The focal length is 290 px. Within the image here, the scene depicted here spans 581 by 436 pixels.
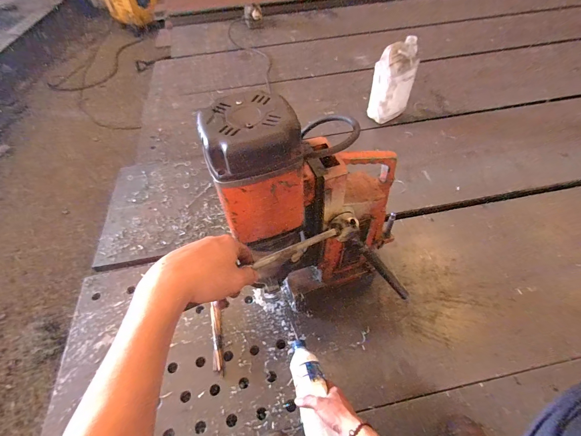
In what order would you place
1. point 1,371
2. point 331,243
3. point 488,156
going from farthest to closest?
point 1,371 → point 488,156 → point 331,243

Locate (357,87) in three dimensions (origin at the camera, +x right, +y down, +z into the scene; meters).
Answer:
(0.321, -0.624, 1.398)

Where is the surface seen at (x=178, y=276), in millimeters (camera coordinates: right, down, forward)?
(-102, 53, 267)

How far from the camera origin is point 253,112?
0.40m

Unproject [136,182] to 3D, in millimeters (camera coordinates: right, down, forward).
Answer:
(-599, -139, 1136)

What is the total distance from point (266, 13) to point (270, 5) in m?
0.08

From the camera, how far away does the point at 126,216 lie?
3.376 ft

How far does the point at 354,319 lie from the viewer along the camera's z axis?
0.79 metres

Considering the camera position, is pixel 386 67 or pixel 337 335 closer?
pixel 337 335

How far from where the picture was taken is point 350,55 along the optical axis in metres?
1.73

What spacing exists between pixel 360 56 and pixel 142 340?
1891mm

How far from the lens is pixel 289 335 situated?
2.513 feet

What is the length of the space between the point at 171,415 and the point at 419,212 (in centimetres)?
89.6

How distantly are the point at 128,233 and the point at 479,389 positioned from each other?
1078 millimetres

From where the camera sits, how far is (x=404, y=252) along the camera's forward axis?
0.89 metres

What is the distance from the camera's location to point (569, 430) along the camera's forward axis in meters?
0.32

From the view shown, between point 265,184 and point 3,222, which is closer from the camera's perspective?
point 265,184

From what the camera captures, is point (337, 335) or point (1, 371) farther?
point (1, 371)

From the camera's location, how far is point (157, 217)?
3.335 feet

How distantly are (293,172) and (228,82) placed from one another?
52.03 inches

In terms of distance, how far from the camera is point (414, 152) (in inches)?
43.37

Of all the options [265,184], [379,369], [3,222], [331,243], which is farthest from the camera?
[3,222]

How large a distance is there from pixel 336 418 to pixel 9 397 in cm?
164.5
